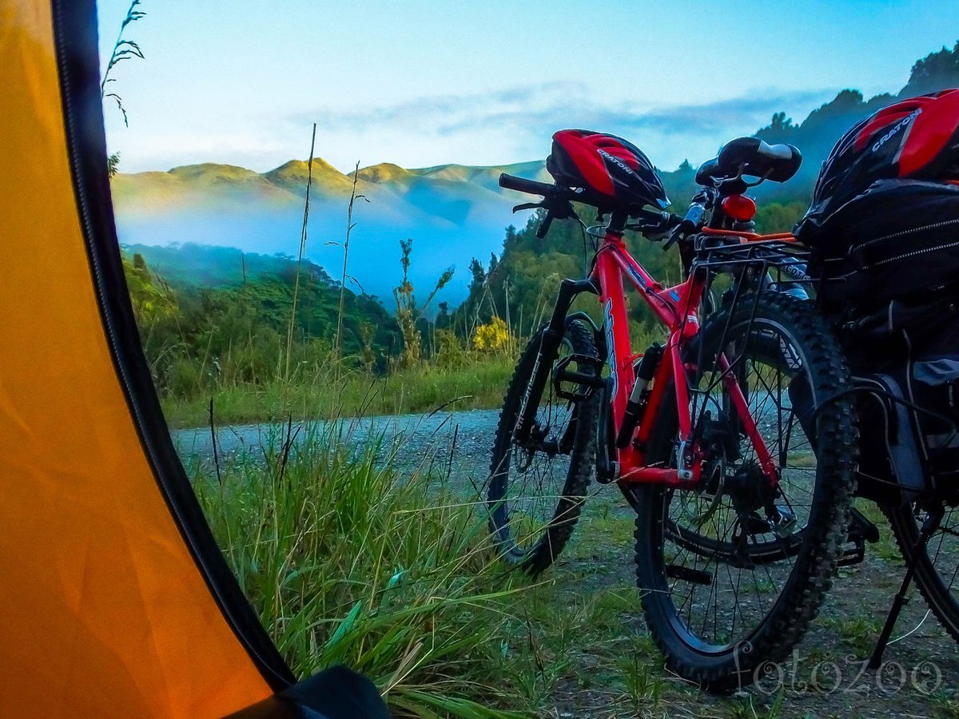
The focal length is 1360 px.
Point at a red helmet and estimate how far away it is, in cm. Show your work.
Location: (605, 168)
Edge pixels: (552, 145), (668, 200)
Apparent size = sqrt((668 - 552)^2 + (200 - 145)^2) = 128 px
True size: about 26.4 cm
Depth = focal length * true size / apparent size = 1360 * 26.4 / 128 = 280.5 cm
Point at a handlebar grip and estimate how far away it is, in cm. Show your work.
Location: (527, 185)
Edge pixels: (499, 179), (555, 192)
Apparent size = sqrt((555 - 499)^2 + (192 - 179)^2) = 57 px
True size: about 12.3 cm
Depth = focal length * true size / apparent size = 1360 * 12.3 / 57 = 293.5 cm
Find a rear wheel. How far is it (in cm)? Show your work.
Location: (734, 513)
Edge pixels: (708, 685), (788, 300)
Apparent size = sqrt((788 - 708)^2 + (685 - 300)^2) = 393 px
True size: about 67.2 cm
Depth = focal length * true size / apparent size = 1360 * 67.2 / 393 = 232.5 cm
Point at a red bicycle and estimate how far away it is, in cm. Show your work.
Location: (682, 411)
Edge pixels: (633, 145), (737, 682)
Apparent size = sqrt((737 - 633)^2 + (682 - 145)^2) = 547 px
True size: about 99.2 cm
Depth = focal length * true size / apparent size = 1360 * 99.2 / 547 = 246.6 cm
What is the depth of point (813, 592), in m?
2.108
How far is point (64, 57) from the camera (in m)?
1.614
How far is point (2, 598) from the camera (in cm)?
160.1
